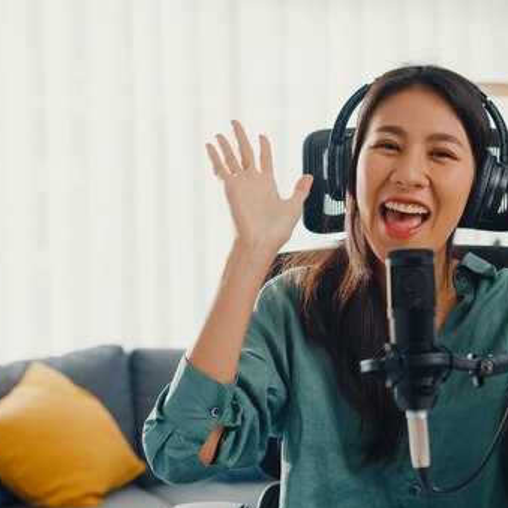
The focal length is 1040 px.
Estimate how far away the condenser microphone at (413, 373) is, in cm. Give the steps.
Edges: (408, 248), (425, 468)
True span parallel to the image plane ≈ 18.0 cm
Span in the image = √((425 − 408)² + (468 − 248)²) = 221 px
Depth = focal length × true span ÷ span in the image = 1040 × 18.0 ÷ 221 = 84.7 cm
